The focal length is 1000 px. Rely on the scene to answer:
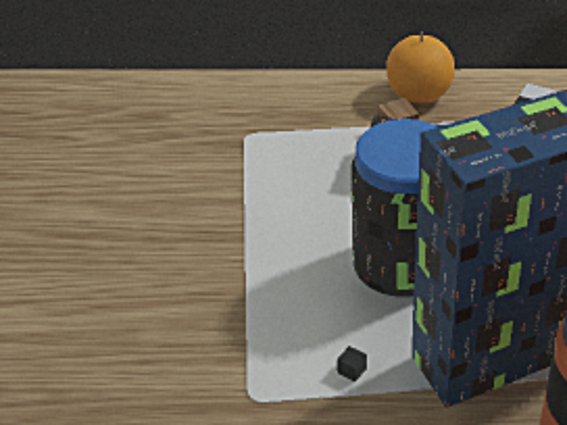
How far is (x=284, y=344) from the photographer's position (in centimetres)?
77.5

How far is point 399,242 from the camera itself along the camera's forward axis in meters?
0.758

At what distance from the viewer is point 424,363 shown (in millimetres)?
733

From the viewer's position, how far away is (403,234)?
752 mm

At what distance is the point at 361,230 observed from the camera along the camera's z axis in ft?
2.543

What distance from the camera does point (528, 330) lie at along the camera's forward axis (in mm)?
696

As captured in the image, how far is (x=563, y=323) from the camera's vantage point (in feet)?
1.969

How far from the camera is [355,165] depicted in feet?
2.506
